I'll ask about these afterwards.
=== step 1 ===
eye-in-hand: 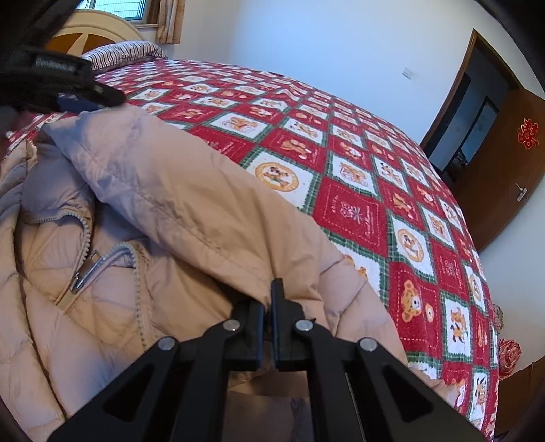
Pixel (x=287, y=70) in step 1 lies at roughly 56 inches from the camera.
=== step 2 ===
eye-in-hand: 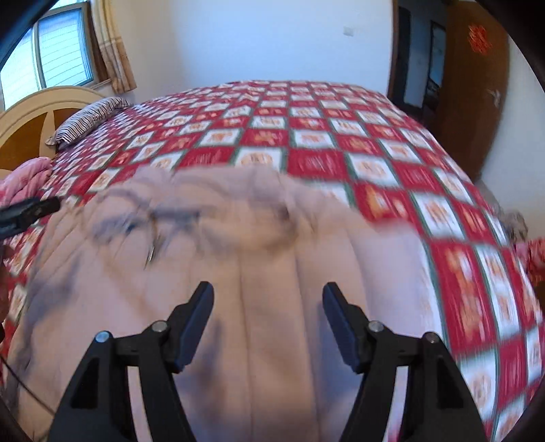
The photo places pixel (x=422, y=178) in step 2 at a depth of 11 inches.
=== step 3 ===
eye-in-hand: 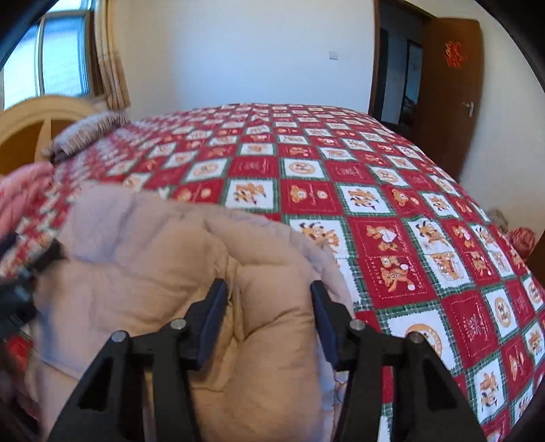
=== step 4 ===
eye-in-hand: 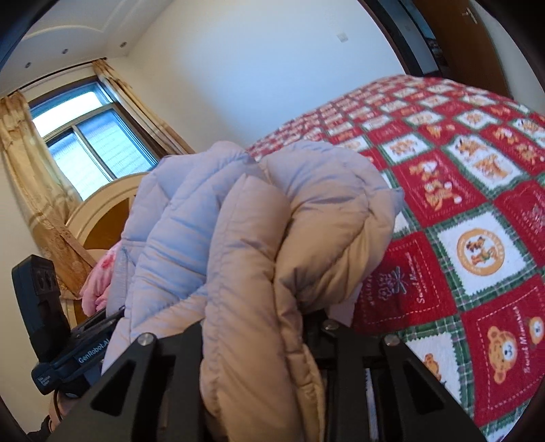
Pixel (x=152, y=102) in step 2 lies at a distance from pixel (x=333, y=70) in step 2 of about 62 inches.
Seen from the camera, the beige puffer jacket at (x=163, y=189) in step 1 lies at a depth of 4 inches.
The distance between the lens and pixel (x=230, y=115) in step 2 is 21 inches.
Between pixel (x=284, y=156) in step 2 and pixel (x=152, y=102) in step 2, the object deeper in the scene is pixel (x=152, y=102) in step 2.
